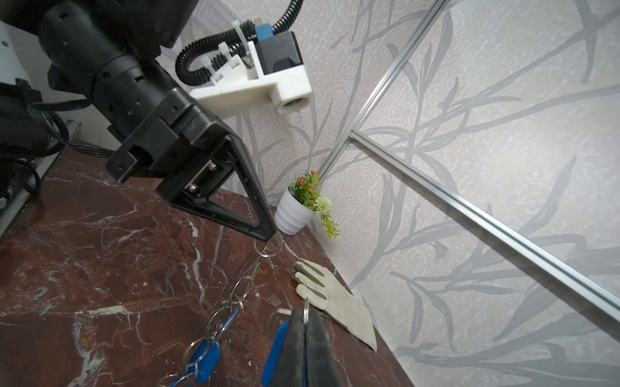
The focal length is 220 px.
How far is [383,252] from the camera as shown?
0.698 metres

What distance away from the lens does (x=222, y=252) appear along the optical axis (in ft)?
1.552

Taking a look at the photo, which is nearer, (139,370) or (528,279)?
(139,370)

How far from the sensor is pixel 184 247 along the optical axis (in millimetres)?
418

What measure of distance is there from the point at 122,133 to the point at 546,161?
0.775m

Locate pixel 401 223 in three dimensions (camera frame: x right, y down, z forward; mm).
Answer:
(308, 84, 682)

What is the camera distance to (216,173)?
166mm

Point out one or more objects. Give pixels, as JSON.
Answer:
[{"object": "blue tag", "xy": [276, 345]}]

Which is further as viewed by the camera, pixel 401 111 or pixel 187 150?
pixel 401 111

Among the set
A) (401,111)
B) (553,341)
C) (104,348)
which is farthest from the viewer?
(401,111)

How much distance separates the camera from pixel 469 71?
0.656 m

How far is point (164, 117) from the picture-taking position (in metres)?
0.128

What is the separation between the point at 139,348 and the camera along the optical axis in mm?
260

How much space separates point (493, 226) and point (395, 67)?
1.982ft

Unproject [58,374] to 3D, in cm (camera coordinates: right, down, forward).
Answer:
(-23.3, 16.0, 20.8)

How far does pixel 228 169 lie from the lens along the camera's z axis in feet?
0.563

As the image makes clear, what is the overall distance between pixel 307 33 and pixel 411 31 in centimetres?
42.3

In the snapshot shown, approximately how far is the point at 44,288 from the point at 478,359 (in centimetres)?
77.4
